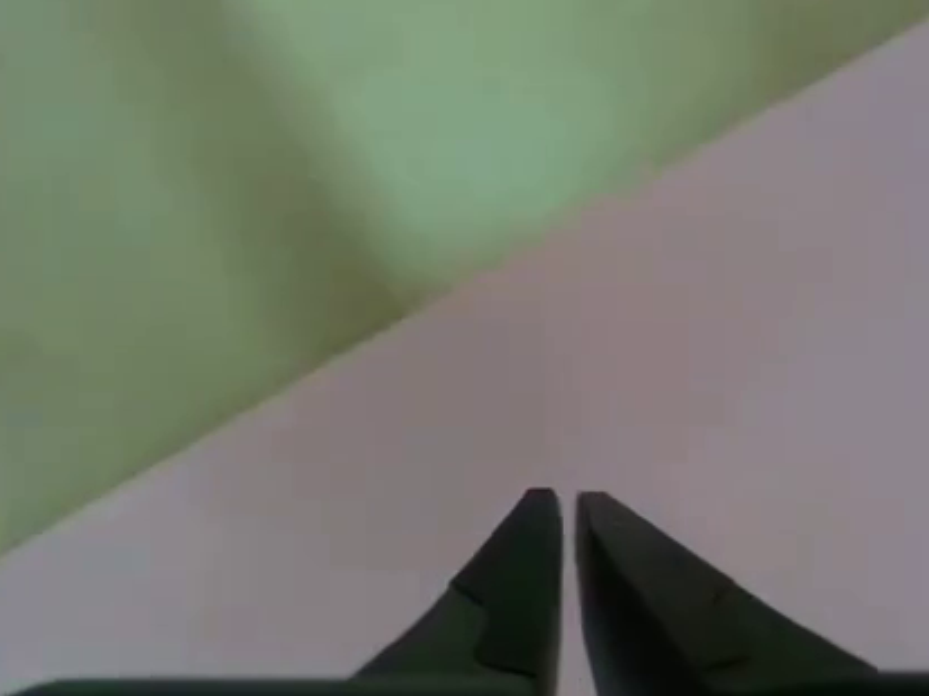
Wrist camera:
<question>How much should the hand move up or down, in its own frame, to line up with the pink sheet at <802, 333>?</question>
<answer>Move the gripper 0.021 metres up.</answer>
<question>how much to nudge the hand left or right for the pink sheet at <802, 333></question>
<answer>From here, 0.043 metres to the right.</answer>
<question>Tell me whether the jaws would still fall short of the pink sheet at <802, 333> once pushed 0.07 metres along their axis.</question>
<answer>nope</answer>
